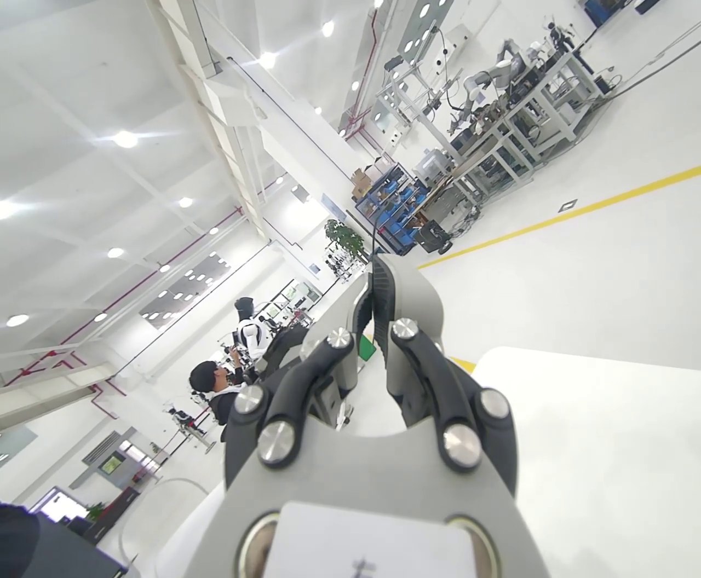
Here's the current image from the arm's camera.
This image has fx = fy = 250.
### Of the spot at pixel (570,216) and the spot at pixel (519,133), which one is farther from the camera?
spot at pixel (519,133)

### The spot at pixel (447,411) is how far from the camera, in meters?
0.06

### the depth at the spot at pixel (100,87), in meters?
2.98

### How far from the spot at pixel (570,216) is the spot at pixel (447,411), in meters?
2.48

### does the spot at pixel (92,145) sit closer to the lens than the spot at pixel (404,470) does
No

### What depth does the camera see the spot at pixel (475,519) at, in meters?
0.05

